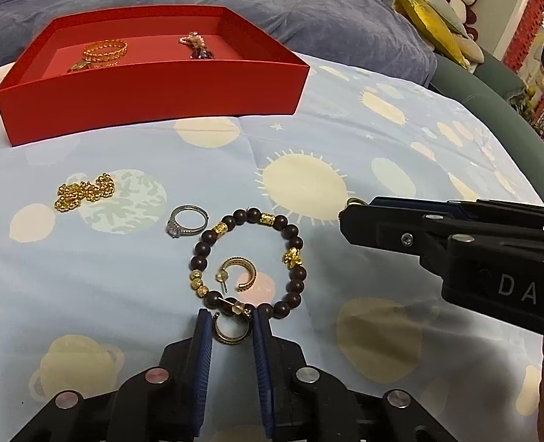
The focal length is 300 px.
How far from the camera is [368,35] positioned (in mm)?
846

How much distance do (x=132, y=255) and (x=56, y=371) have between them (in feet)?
0.22

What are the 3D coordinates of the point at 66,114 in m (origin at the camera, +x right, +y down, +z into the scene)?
(-0.139, -0.078, 0.162)

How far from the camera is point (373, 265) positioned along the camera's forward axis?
171mm

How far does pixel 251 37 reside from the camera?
0.29 m

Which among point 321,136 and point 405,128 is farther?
point 405,128

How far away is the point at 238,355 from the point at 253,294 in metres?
0.03

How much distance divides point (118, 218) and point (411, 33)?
140.1 cm

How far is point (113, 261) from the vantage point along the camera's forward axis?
0.13m

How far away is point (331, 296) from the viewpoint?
14.9 cm

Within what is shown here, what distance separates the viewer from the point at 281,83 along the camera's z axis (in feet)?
0.73

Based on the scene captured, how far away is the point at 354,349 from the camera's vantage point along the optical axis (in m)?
0.13

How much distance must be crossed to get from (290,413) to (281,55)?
0.907 ft

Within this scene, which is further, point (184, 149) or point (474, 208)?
point (184, 149)

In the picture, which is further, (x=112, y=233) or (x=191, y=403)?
(x=112, y=233)

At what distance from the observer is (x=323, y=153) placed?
0.755 feet

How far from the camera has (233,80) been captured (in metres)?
0.20

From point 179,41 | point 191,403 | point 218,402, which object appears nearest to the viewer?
point 191,403

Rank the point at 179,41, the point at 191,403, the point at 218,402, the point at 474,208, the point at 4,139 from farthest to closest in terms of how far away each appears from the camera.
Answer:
the point at 179,41
the point at 4,139
the point at 474,208
the point at 218,402
the point at 191,403

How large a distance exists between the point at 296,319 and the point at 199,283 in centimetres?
4.8

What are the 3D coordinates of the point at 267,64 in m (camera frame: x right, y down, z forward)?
(0.000, -0.118, 0.204)

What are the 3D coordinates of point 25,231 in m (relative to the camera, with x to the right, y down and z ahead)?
(-0.131, 0.002, 0.120)

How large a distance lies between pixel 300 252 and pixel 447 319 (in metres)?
0.11
